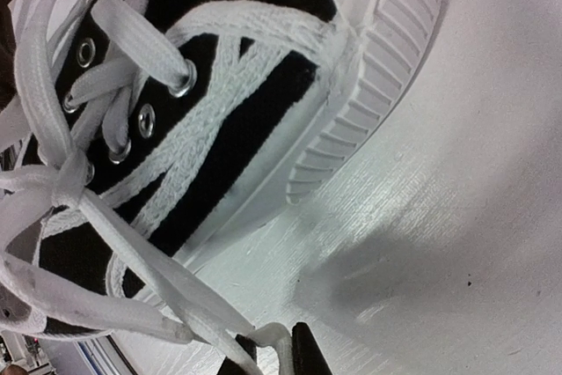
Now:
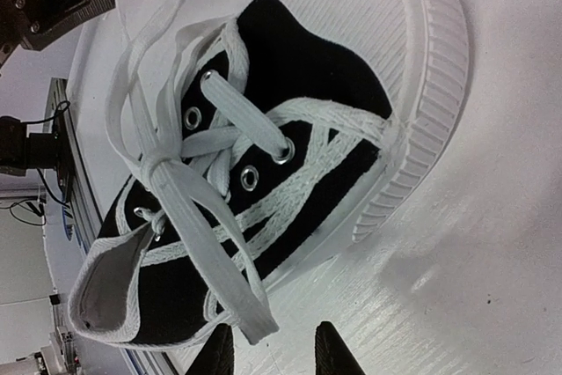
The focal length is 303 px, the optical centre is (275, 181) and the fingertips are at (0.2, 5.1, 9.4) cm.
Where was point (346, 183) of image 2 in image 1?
[269, 119]
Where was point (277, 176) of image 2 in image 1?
[174, 114]
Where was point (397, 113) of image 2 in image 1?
[345, 12]
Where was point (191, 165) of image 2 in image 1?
[84, 113]
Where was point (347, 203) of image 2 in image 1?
[272, 150]
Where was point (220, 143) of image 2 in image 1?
[116, 79]
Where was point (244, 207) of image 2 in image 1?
[139, 160]
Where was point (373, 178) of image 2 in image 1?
[309, 111]
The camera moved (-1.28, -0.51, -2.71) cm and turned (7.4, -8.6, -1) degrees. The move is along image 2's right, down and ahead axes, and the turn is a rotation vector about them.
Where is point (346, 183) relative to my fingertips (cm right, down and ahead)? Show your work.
Same point in image 1: (269, 119)
Lens distortion: small
Corrected for the turn = (269, 119) rotated by (-7.4, 8.6, 1) degrees = (315, 159)
Disparity in x = 315 - 346 = -31 px
Pixels from centre = 315 - 275 = 40 px
Depth = (focal length × move right - pixels from centre × move ahead) / disparity = (303 × (-1.28) - 40 × (-2.71)) / (-31) = (-387.84 - (-108.4)) / (-31) = -279.44 / (-31) = 9.0 cm
Right of the camera = (x - centre x) × depth / focal length = (346 - 275) × 9.0 / 303 = 2.1 cm
Down from the camera = (y - centre y) × depth / focal length = (183 - 181) × 9.0 / 303 = 0.1 cm
Offset = (right, down, depth) - fingertips = (2.1, 0.1, 9.0) - (0.2, 5.1, 9.4) = (1.9, -5.0, -0.4) cm
Between the fingers? no
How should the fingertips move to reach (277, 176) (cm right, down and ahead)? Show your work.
Same point in image 1: (174, 114)
Lens distortion: too large to triangulate
Depth ≈ 9.4 cm
Right of the camera = (x - centre x) × depth / focal length = (277 - 275) × 9.4 / 303 = 0.1 cm
Down from the camera = (y - centre y) × depth / focal length = (176 - 181) × 9.4 / 303 = -0.2 cm
Offset = (right, down, depth) - fingertips = (0.1, -0.2, 9.4) - (0.2, 5.1, 9.4) = (-0.1, -5.3, 0.0) cm
Between the fingers? no
